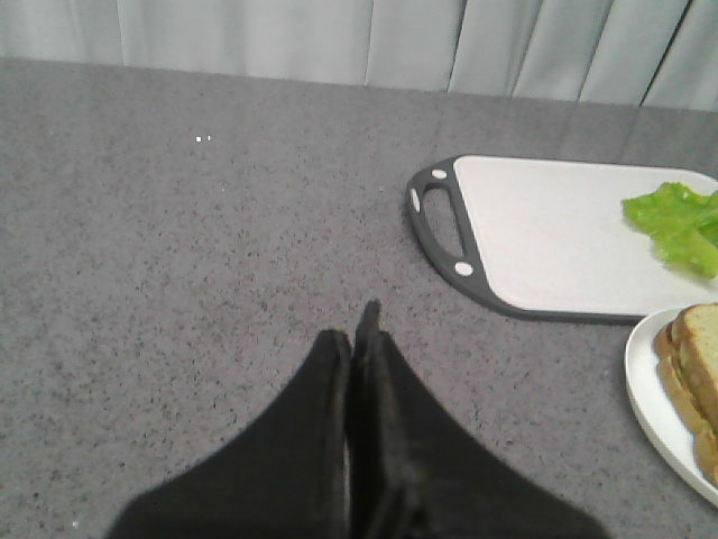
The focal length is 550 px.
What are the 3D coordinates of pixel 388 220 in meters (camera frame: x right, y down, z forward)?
(0.027, -0.022, 0.510)

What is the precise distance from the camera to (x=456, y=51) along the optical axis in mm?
725

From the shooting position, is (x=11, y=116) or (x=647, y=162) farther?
(x=647, y=162)

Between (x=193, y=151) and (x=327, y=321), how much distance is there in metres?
0.272

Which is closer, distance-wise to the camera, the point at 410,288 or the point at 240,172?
the point at 410,288

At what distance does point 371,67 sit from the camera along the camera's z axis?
73.5cm

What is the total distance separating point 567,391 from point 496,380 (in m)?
0.048

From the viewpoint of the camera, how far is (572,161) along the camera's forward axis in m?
0.635

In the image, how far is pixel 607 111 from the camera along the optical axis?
755mm

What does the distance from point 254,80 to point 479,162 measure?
32.6cm

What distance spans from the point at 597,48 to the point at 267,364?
622mm

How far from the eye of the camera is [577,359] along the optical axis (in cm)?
40.1

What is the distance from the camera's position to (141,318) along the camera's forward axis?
394 mm

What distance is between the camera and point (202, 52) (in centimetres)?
71.7

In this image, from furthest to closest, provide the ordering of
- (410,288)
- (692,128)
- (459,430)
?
(692,128), (410,288), (459,430)

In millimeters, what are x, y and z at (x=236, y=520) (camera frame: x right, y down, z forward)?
(-12, 27, 54)

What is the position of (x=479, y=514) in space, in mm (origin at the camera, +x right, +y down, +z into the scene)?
(12, 28, 58)

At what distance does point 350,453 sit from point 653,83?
819 mm

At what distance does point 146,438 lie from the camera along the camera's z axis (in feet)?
1.062

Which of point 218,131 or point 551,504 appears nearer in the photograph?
point 551,504

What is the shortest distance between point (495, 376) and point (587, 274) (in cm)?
14.6

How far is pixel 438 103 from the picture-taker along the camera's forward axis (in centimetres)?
72.6

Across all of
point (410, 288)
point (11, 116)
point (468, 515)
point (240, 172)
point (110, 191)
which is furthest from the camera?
point (11, 116)
